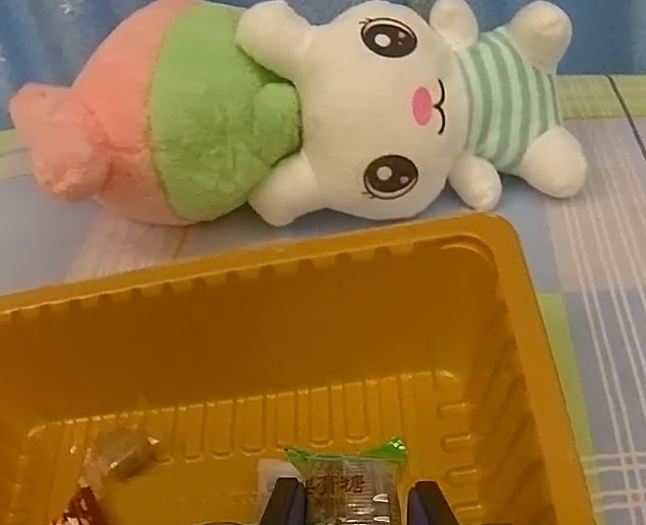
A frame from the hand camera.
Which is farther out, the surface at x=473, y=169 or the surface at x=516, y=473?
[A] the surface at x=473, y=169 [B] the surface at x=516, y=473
A
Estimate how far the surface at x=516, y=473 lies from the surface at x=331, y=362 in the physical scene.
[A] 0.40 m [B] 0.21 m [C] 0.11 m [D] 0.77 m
C
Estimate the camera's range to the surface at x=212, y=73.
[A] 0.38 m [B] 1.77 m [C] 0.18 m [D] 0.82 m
A
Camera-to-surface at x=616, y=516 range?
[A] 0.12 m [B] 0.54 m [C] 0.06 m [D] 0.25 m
D
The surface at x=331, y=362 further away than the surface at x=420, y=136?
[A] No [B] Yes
A
